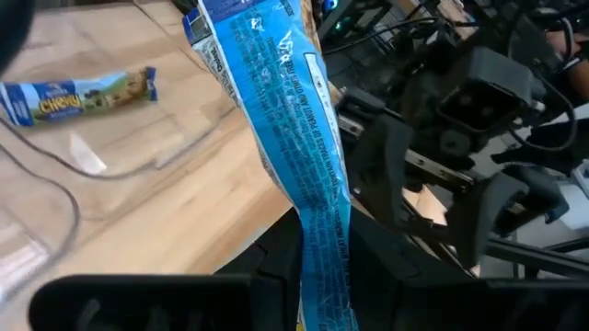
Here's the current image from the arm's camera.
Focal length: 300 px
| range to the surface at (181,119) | 363 millimetres |
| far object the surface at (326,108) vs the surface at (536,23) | the surface at (536,23) |
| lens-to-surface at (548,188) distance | 225 millimetres |
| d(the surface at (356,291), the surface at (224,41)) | 79 millimetres |
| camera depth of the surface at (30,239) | 231 millimetres |
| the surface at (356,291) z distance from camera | 84 millimetres |
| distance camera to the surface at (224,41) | 81 millimetres |
